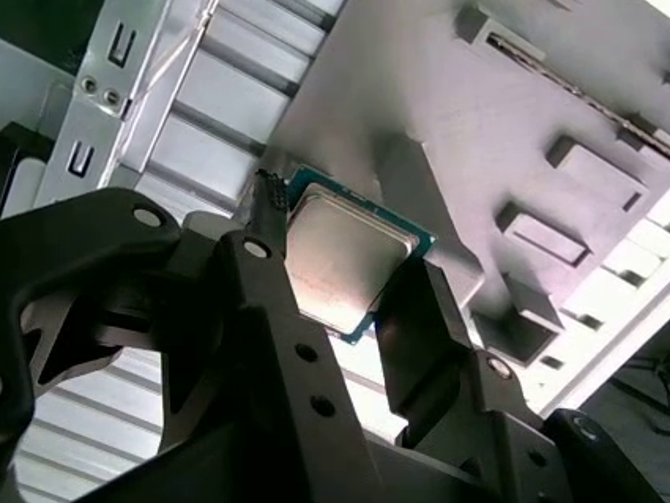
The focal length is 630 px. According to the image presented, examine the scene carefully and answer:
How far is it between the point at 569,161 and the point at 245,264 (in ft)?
0.972

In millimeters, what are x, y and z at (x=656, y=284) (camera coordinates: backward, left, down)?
(-423, -211, 22)

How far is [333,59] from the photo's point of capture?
1.114 ft

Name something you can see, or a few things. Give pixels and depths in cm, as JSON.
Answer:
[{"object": "chip", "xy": [349, 265], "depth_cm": 15.5}]

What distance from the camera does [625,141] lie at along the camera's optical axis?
358 mm

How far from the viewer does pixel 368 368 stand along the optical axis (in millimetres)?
448

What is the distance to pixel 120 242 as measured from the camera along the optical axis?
0.099 m

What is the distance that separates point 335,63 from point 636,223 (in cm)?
20.7

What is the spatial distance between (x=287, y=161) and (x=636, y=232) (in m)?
0.223

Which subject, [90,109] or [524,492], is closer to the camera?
[524,492]

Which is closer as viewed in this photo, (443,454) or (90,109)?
(443,454)

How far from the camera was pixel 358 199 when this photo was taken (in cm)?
14.9

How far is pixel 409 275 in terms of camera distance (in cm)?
15.7

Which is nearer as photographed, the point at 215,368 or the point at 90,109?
the point at 215,368

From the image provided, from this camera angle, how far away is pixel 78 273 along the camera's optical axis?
0.090 m

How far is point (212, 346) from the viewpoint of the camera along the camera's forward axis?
0.346 ft

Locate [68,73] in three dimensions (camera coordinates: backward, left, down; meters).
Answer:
(-0.189, 0.081, -0.054)

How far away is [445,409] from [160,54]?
13.6 cm
